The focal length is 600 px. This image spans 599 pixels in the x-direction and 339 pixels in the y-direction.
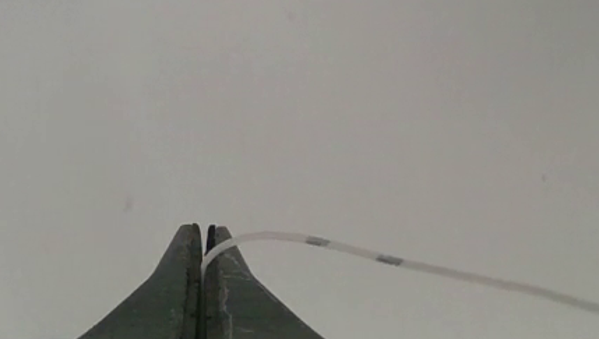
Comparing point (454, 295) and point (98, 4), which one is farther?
point (454, 295)

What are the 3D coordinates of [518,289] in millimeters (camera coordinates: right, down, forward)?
(109, 60, 320)

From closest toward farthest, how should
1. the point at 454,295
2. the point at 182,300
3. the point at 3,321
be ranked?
the point at 182,300 → the point at 3,321 → the point at 454,295

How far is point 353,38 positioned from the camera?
0.993ft

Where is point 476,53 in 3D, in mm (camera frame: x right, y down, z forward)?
(86, -57, 312)

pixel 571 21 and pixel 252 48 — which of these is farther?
pixel 571 21

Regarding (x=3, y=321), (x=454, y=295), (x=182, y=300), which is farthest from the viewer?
(x=454, y=295)

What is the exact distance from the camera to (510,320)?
321mm

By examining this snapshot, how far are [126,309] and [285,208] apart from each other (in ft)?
0.695

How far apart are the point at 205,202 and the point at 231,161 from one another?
0.024 m

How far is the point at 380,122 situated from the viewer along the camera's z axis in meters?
0.306

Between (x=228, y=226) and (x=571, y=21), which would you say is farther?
(x=571, y=21)

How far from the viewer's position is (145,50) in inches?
11.33

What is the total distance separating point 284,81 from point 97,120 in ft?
0.310

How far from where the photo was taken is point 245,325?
0.275 feet

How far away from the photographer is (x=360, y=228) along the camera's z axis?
30.7 cm

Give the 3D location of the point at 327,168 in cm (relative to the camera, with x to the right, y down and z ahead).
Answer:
(1.3, -0.1, 30.3)

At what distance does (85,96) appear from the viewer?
0.932 feet

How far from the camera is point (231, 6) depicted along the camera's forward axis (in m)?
0.293

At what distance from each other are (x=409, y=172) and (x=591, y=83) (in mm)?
101

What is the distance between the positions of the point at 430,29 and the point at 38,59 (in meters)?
0.194

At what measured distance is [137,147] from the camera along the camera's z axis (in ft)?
0.948

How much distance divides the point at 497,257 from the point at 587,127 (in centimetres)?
7.8
